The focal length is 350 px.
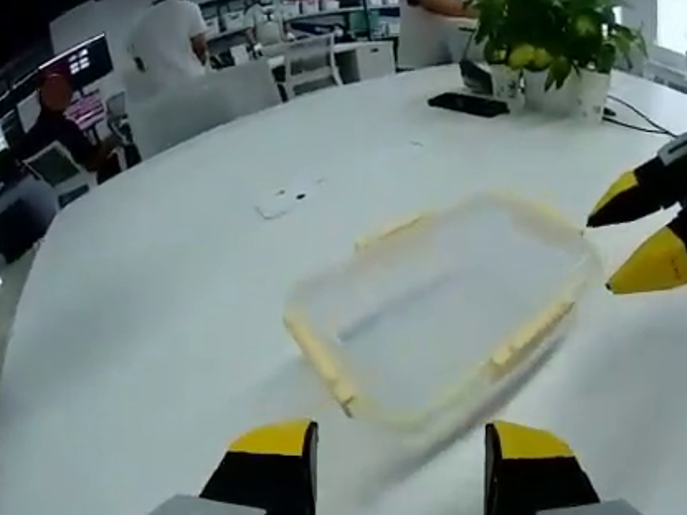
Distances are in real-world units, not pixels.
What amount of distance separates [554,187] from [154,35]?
2505mm

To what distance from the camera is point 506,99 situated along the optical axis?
657 millimetres

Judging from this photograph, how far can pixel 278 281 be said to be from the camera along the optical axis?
31.6 centimetres

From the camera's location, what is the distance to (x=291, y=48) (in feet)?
8.696

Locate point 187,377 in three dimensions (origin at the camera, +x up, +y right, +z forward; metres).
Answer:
(-0.092, -0.127, 0.247)

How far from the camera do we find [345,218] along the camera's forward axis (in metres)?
0.378

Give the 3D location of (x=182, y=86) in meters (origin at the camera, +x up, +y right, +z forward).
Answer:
(0.480, -0.480, 0.843)

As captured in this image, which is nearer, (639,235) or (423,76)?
(639,235)

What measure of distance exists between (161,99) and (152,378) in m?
0.865

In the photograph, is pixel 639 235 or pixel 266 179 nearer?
pixel 639 235

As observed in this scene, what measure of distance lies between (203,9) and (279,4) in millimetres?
1181

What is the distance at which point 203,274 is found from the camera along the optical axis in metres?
0.347

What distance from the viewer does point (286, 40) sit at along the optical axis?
12.464 ft

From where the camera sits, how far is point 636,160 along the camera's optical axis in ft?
1.306

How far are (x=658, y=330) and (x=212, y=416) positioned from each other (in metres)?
0.341

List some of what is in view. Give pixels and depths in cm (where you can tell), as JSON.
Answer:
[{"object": "white round table", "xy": [161, 334], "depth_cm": 28.9}, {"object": "clear plastic food container", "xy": [433, 309]}, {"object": "potted plant", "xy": [549, 20], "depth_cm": 45.3}, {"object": "dark phone", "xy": [466, 104], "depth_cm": 64.4}]

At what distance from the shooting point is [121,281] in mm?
374

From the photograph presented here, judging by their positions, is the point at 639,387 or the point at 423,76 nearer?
the point at 639,387
